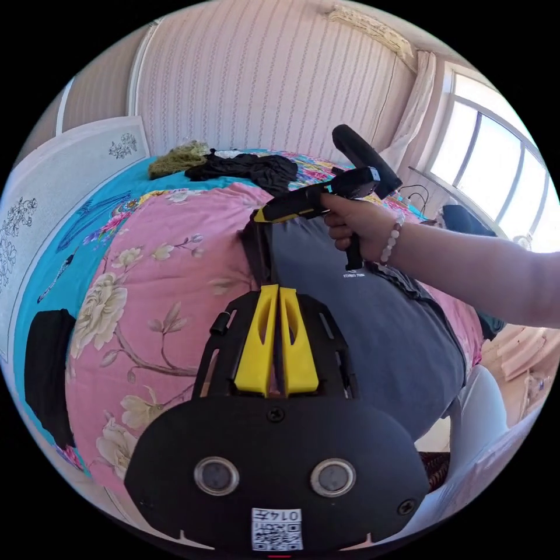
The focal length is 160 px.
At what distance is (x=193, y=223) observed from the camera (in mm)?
354

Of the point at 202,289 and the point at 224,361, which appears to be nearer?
the point at 224,361

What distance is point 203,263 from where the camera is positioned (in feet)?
0.938

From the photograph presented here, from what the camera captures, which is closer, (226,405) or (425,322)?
(226,405)

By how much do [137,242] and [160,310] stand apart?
230mm

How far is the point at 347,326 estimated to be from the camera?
25.5cm

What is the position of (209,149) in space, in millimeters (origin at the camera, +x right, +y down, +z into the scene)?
(-486, -911, 802)

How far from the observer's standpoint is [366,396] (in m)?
0.188

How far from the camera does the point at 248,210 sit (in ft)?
1.383

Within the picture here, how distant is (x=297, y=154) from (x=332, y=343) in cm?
180.2

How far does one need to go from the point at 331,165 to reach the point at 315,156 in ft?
1.409

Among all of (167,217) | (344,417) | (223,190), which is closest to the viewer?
(344,417)

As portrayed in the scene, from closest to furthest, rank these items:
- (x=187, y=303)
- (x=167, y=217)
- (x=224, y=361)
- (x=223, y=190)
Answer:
1. (x=224, y=361)
2. (x=187, y=303)
3. (x=167, y=217)
4. (x=223, y=190)

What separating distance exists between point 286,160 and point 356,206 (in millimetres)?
919

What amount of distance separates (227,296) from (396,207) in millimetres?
1203

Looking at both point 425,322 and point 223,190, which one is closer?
point 425,322

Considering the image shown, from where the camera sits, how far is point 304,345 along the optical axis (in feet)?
0.252

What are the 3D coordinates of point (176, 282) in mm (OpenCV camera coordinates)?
(-185, -6, 252)

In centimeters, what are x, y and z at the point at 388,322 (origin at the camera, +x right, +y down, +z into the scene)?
(20.7, 7.0, 27.7)

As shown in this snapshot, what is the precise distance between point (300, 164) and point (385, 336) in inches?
47.32

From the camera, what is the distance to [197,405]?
46 mm

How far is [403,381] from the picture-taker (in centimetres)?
20.6

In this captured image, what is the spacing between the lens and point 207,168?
59.6 centimetres
